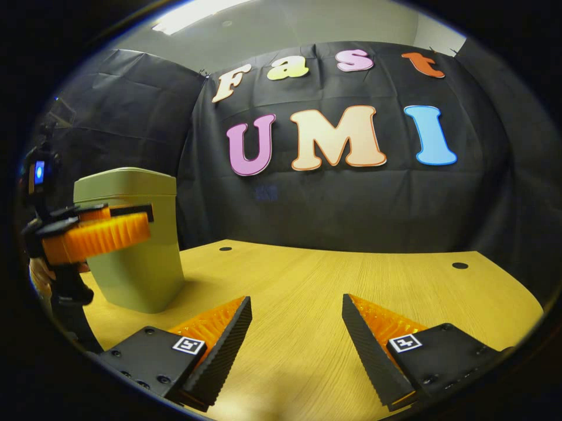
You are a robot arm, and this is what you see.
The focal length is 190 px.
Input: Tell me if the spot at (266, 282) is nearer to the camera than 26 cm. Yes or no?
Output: No.
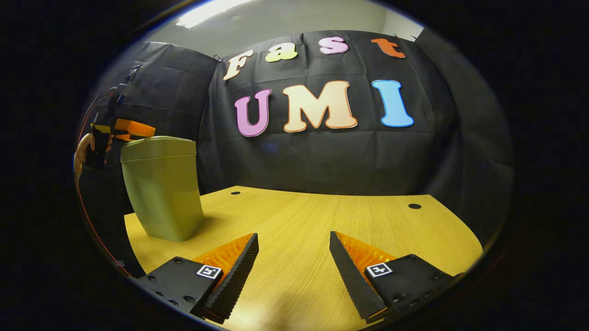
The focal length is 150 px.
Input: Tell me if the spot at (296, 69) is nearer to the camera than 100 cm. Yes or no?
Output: Yes.
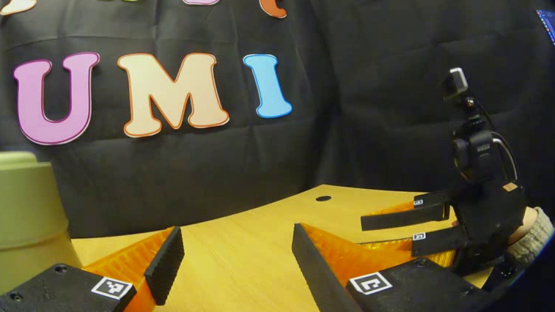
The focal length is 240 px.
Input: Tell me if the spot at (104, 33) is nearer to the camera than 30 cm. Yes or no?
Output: No.
